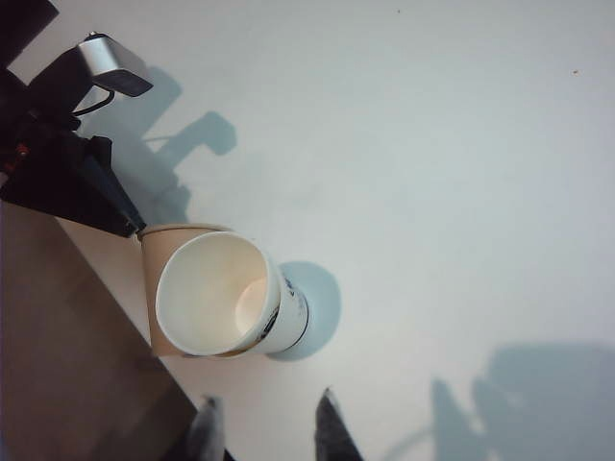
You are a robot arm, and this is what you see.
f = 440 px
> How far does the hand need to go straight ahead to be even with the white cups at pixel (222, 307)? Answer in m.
0.20 metres from the fingertips.
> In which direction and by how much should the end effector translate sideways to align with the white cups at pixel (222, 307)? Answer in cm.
About 7 centimetres left, I think.
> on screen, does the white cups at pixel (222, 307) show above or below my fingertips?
The white cups at pixel (222, 307) appears above the fingertips in the photo.
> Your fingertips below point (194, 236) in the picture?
Yes.
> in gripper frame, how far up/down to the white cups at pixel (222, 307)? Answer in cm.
Move 15 centimetres down.
